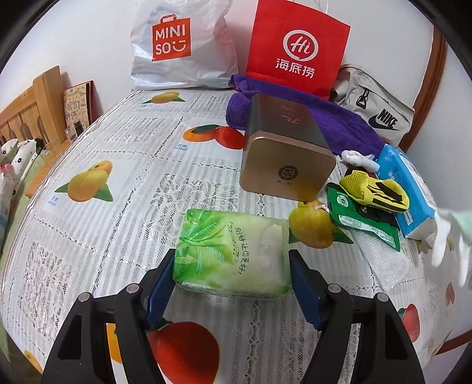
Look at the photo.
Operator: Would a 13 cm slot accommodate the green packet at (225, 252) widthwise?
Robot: Yes.
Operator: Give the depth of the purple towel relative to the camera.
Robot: ~33.5 cm.
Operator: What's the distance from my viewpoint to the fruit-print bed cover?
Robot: ~13.4 cm.
